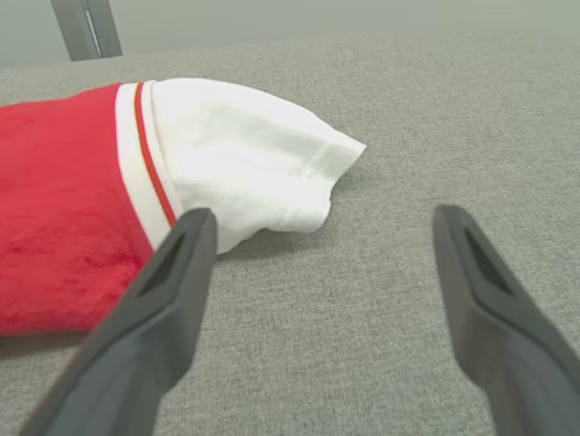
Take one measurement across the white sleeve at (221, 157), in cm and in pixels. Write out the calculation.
Actual size ≈ 9.2 cm
Endpoints: (153, 120), (326, 215)
Size in the image = √((326 - 153)² + (215 - 120)²) = 197 px
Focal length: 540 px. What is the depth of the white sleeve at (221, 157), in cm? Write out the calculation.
Depth = focal length × actual size / size in the image = 540 × 9.2 / 197 = 25.2 cm
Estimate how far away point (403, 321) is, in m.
0.220
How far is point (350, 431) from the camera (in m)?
0.187
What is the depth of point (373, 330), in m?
0.217
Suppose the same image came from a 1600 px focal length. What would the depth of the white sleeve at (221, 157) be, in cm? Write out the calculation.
Depth = focal length × actual size / size in the image = 1600 × 9.2 / 197 = 74.7 cm
